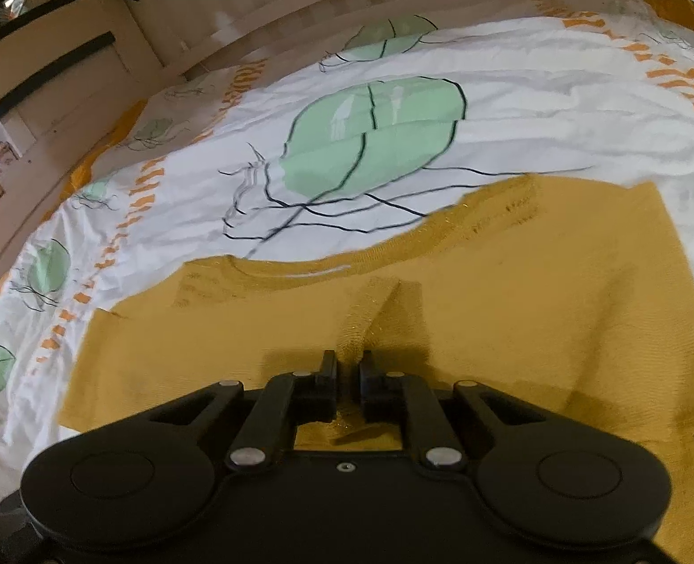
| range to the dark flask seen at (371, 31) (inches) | Not visible. |
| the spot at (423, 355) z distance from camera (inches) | 5.7 |
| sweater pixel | (522, 302) |
